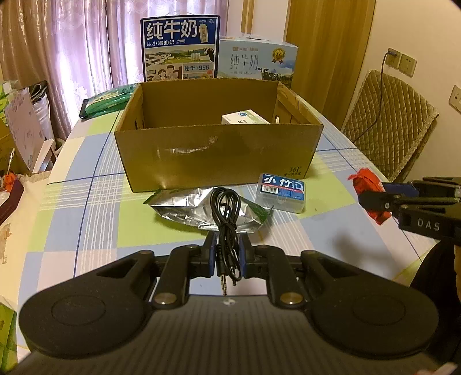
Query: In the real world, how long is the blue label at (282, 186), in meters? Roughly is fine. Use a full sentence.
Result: Along its longest axis, the blue label at (282, 186) measures 0.08 m.
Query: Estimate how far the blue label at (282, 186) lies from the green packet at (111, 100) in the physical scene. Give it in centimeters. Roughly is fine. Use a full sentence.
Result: Taking depth into account, the green packet at (111, 100) and the blue label at (282, 186) are 56 cm apart.
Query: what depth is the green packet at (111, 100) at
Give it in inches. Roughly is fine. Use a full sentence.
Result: The distance between the lens and the green packet at (111, 100) is 22 in.
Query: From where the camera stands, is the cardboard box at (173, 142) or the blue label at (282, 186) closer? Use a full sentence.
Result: Out of the cardboard box at (173, 142) and the blue label at (282, 186), closest to the camera is the cardboard box.
